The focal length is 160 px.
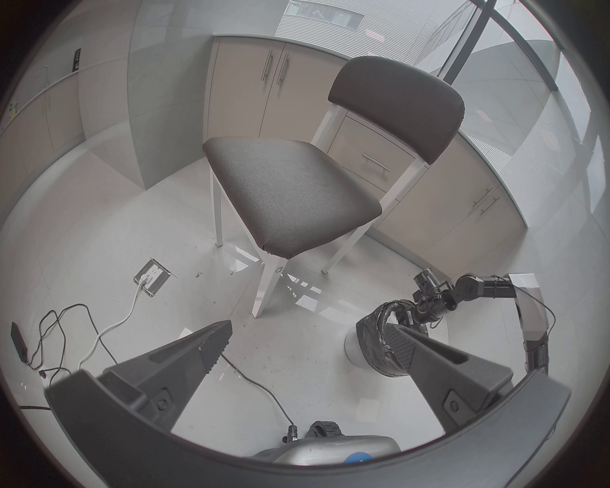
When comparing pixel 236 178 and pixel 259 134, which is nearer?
pixel 236 178

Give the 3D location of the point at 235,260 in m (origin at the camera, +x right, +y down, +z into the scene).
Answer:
(-0.290, 0.067, 0.653)

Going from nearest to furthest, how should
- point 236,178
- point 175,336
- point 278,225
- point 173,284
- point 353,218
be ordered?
point 278,225 → point 236,178 → point 353,218 → point 175,336 → point 173,284

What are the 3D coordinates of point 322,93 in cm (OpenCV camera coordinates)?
(7.3, -65.2, 55.1)

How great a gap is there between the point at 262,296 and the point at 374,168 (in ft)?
2.439

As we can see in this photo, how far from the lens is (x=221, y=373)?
396mm

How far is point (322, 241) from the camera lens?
270mm

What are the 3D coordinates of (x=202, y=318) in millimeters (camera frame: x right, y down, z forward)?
(-354, 254, 477)

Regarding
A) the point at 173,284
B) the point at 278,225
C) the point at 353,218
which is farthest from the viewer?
the point at 173,284

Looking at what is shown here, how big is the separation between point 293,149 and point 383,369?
2.278ft

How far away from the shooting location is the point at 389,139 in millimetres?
600

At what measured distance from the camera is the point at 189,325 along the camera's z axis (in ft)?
1.464

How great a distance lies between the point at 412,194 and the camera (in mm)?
730

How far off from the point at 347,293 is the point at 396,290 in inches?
14.11

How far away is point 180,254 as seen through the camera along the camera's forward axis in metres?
0.571

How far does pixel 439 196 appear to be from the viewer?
2.214 ft

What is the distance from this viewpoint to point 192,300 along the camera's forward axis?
1.630ft

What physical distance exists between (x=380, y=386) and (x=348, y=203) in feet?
2.460

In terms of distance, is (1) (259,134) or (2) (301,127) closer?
(2) (301,127)

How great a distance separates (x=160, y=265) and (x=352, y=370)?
861mm

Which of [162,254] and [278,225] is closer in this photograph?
[278,225]

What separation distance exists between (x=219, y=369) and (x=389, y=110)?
0.894 meters

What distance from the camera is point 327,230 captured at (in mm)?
274
